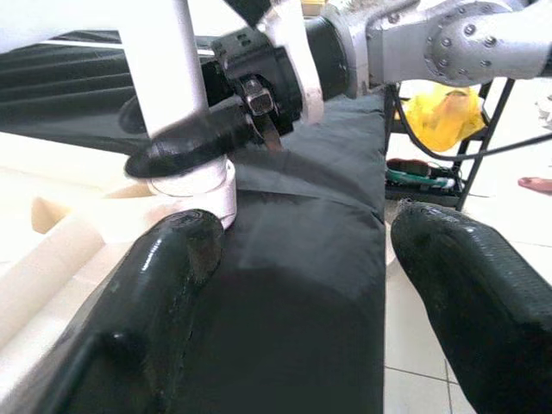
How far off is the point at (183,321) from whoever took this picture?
About 71 millimetres.

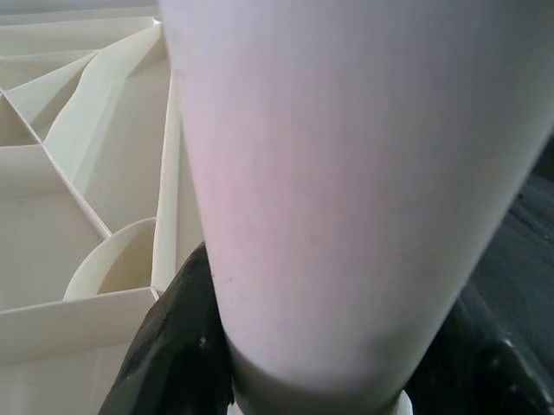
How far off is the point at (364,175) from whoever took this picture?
About 48 millimetres.

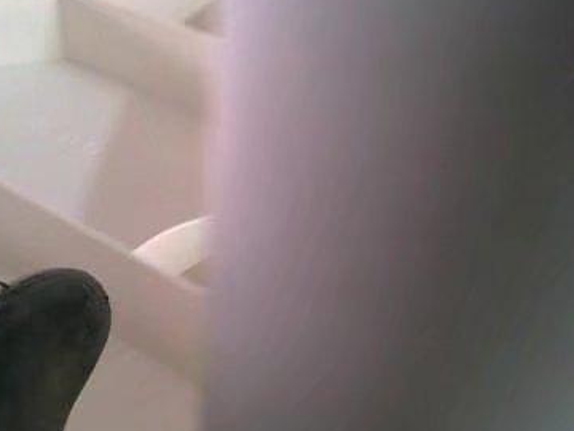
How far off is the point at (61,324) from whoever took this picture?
About 72 millimetres.

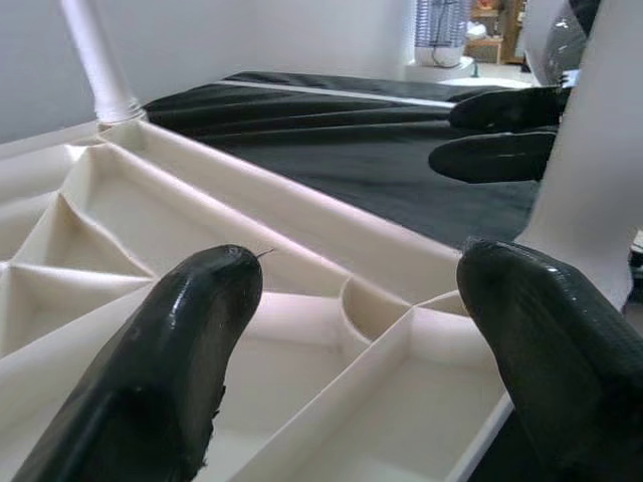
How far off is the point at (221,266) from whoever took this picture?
About 80 millimetres.

